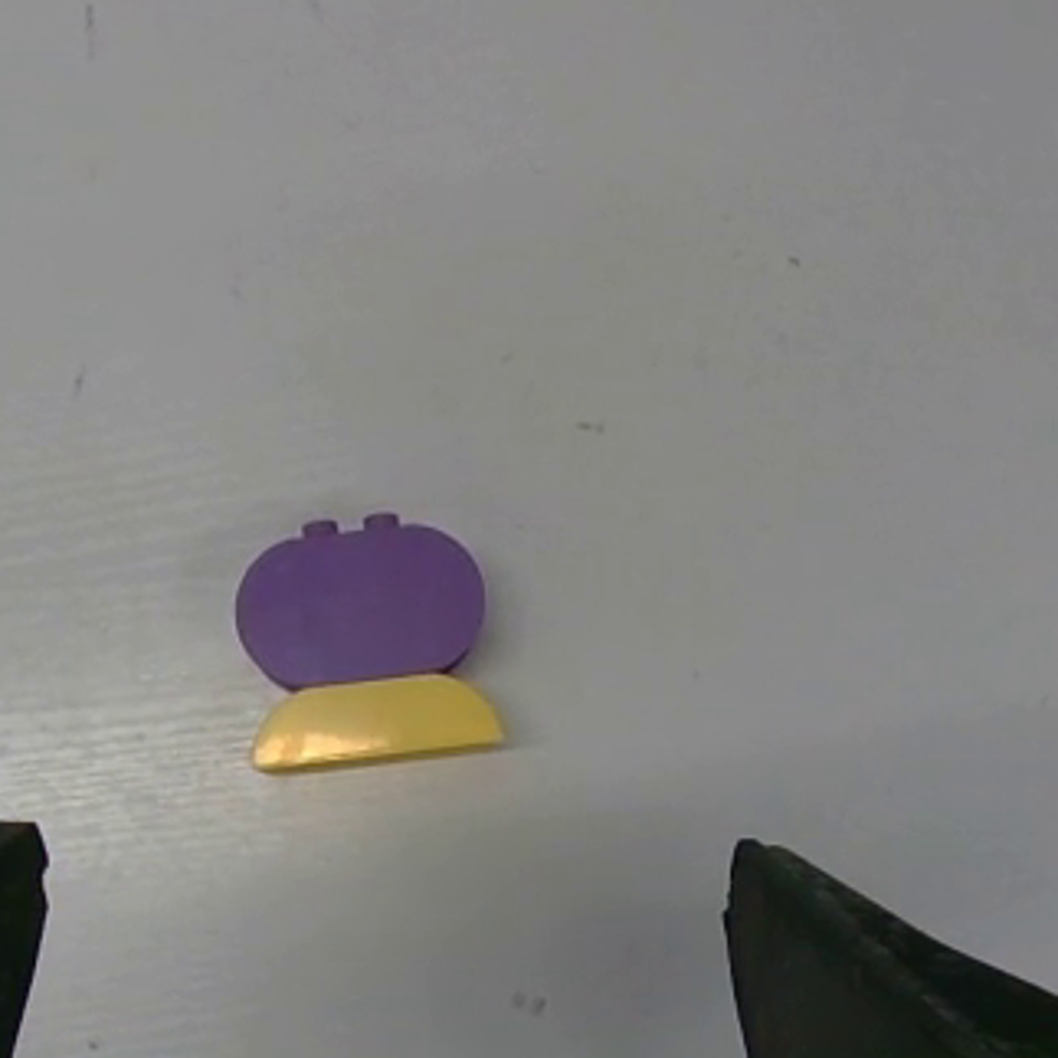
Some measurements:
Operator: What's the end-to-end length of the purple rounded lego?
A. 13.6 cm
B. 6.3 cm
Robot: B.
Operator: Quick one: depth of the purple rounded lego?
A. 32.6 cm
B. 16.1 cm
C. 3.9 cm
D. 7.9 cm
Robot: A.
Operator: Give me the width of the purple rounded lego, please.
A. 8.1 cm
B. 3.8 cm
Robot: B.
